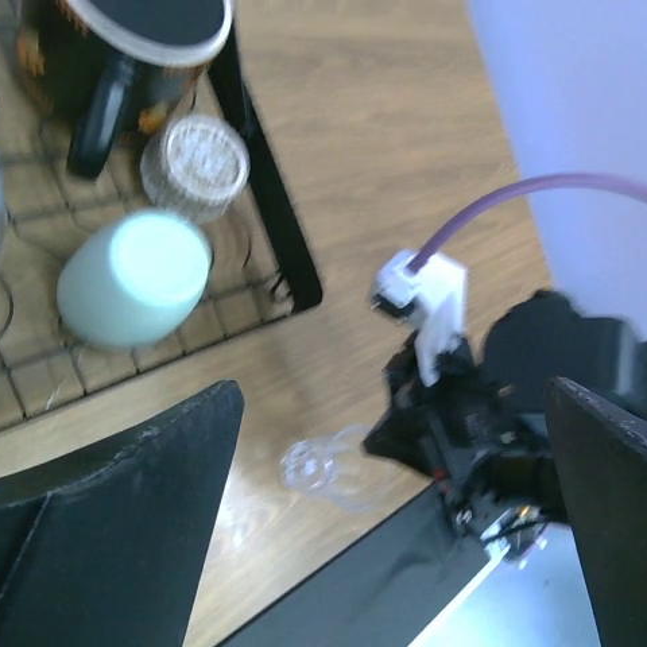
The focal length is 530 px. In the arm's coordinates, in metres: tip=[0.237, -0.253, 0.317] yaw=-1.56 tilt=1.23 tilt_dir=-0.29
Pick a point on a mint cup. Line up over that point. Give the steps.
Mint cup: pixel (136, 276)
Spot straight below the gripper: (120, 426)
Offset right in the picture ≈ -0.029 m, after correcting for the viewing angle (in raw pixels, the point is right of the landing spot)
Offset up in the picture ≈ 0.071 m
Picture right, in the arm's axes = (cos(yaw), sin(yaw)) = (cos(-1.56), sin(-1.56)) = (0.011, -1.000)
Picture up, in the arm's axes = (-sin(yaw), cos(yaw)) = (1.000, 0.011)
Move = offset right × picture right + offset up × picture up = -0.029 × (0.011, -1.000) + 0.071 × (1.000, 0.011) = (0.071, 0.030) m
Goal = tip + move = (0.237, -0.253) + (0.071, 0.030) = (0.308, -0.223) m
Distance to move = √(0.071² + 0.030²) = 0.077 m
Lined up already (within 0.02 m)? 0.077 ≥ 0.02, so no
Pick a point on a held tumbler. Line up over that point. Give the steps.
Held tumbler: pixel (314, 464)
Spot straight below the gripper: (120, 426)
Offset right in the picture ≈ 0.164 m
Offset up in the picture ≈ -0.029 m
Picture right, in the arm's axes = (cos(yaw), sin(yaw)) = (cos(-1.56), sin(-1.56)) = (0.011, -1.000)
Picture up, in the arm's axes = (-sin(yaw), cos(yaw)) = (1.000, 0.011)
Move = offset right × picture right + offset up × picture up = 0.164 × (0.011, -1.000) + (-0.029) × (1.000, 0.011) = (-0.027, -0.164) m
Goal = tip + move = (0.237, -0.253) + (-0.027, -0.164) = (0.210, -0.417) m
Distance to move = √((-0.027)² + (-0.164)²) = 0.166 m
Lined up already (within 0.02 m)? 0.166 ≥ 0.02, so no
